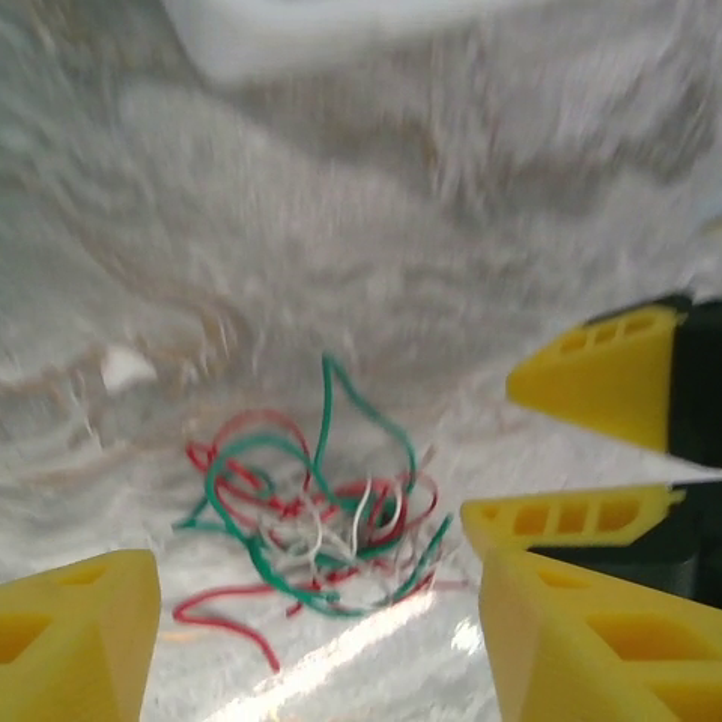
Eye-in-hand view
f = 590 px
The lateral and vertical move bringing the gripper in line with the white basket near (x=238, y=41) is 1.2 inches left and 3.4 inches up.
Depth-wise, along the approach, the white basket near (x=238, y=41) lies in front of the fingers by 7.2 inches.
